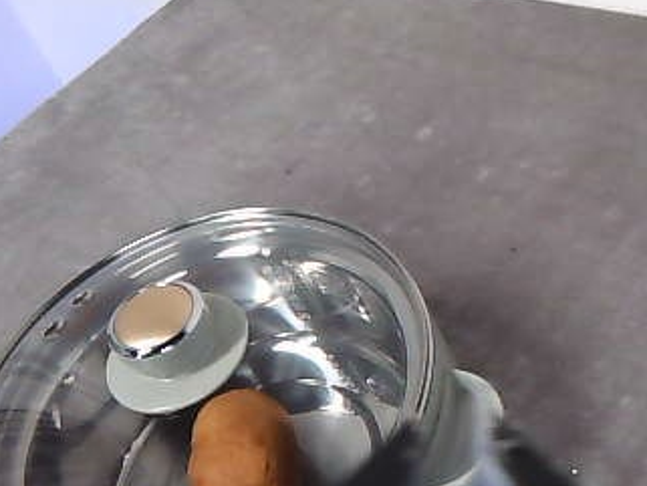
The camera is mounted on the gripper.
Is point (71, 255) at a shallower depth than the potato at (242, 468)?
no
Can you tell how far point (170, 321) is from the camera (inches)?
Depth: 17 inches.
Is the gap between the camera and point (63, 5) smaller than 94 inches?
yes
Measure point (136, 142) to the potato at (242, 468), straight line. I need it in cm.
Roughly 50 centimetres in a straight line.
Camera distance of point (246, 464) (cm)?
Somewhere near 47 centimetres.
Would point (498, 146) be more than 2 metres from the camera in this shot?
no
